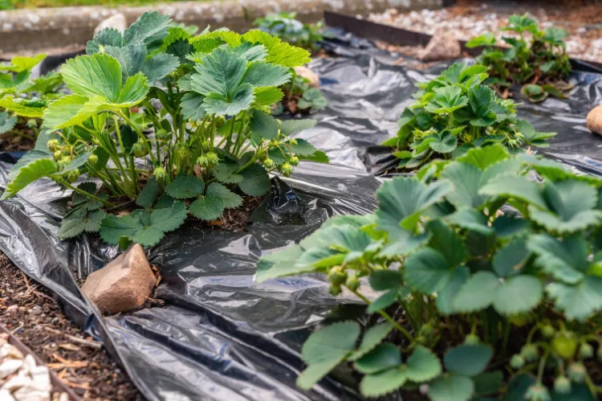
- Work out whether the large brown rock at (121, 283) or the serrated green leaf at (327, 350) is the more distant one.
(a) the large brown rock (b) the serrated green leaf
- a
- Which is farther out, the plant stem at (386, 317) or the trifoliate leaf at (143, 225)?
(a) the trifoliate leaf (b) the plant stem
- a
